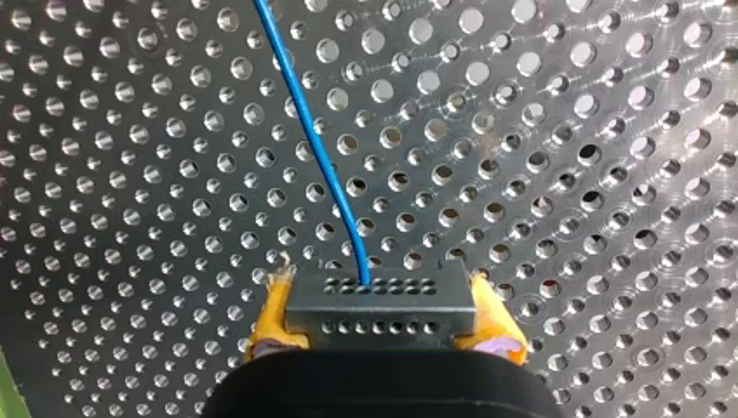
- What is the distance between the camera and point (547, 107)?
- 213 mm.
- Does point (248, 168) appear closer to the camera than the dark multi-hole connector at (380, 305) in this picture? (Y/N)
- N.
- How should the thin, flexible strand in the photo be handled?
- Hold it gently near its end and avoid bending it sharply or tugging on it.
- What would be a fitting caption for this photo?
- A gripper holds a metal block with rows of holes as a blue wire meets it above a perforated metal surface.
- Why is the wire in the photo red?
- It isn't red; it's blue.
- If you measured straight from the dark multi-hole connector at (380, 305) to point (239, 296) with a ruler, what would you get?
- 179 mm.
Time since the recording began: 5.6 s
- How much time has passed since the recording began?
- 5.6 seconds
